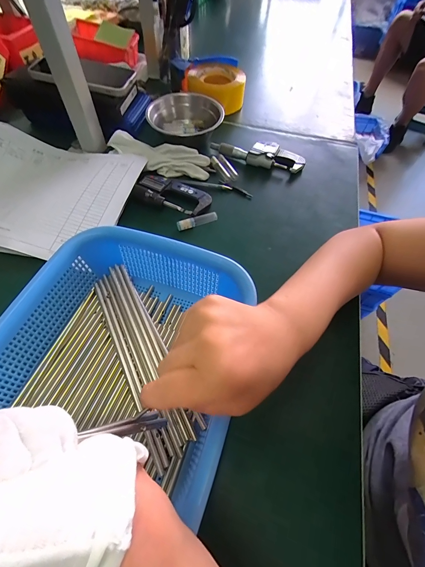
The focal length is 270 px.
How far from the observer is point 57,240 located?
358 mm

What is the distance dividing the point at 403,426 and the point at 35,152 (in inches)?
25.43

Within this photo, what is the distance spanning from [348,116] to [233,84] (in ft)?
0.791

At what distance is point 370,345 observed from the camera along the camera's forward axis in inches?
42.20

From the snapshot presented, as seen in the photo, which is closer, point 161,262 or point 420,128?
point 161,262

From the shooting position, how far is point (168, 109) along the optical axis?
18.16 inches

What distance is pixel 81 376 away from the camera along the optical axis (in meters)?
0.292

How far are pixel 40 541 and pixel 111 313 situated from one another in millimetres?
218

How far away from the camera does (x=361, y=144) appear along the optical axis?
1492mm

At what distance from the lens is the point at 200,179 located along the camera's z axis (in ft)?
1.436

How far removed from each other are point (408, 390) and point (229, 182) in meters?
0.397

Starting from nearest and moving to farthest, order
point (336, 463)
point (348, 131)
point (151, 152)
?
1. point (336, 463)
2. point (151, 152)
3. point (348, 131)

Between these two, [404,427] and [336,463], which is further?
[404,427]

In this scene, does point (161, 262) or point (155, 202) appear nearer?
point (161, 262)

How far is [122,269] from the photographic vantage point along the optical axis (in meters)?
0.314

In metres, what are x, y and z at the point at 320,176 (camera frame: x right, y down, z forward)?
(0.183, -0.180, 0.458)

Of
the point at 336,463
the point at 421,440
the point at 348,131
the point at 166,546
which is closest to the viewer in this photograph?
the point at 166,546

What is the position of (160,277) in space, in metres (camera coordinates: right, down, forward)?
(-0.064, -0.007, 0.329)

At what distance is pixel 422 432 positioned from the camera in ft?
0.718

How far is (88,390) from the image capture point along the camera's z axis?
0.950ft

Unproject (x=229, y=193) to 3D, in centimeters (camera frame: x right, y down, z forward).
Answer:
(2.6, -14.1, 42.5)

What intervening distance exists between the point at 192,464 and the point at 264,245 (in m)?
0.272
